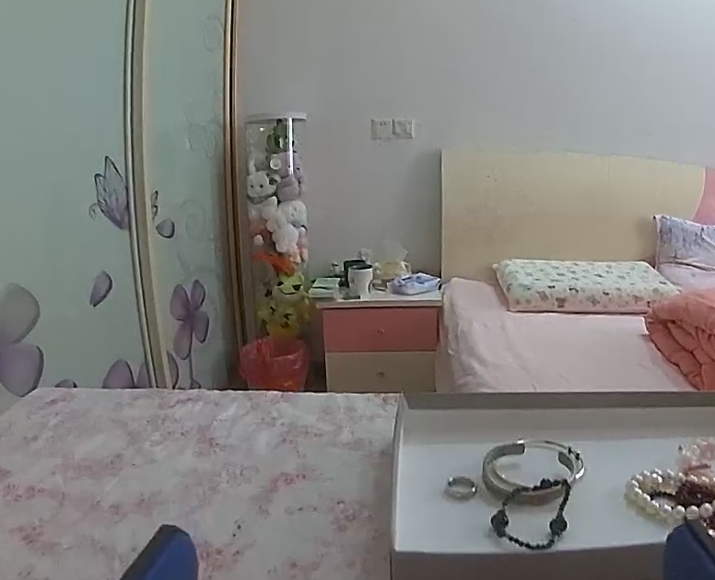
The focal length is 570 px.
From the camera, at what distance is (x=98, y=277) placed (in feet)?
4.577

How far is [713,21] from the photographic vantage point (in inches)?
81.56

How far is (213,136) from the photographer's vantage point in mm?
2192

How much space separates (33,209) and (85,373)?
436 mm

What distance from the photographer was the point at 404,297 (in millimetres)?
2131

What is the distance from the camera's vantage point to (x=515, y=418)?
0.443m

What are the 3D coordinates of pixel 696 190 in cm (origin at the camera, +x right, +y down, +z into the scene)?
(148.1, -49.9, 218.3)

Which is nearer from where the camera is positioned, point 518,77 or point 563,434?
point 563,434

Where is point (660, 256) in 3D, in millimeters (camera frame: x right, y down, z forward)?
(1278, -178, 2175)

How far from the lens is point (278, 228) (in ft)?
7.397

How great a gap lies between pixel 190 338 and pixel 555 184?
1572 mm

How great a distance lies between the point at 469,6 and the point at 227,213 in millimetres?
1362

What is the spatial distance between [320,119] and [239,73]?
43.1cm

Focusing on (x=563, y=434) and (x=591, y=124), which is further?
(x=591, y=124)

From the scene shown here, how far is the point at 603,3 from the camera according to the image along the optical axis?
6.984 ft

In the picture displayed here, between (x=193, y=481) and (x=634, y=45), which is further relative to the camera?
(x=634, y=45)

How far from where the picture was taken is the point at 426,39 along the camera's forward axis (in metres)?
2.253
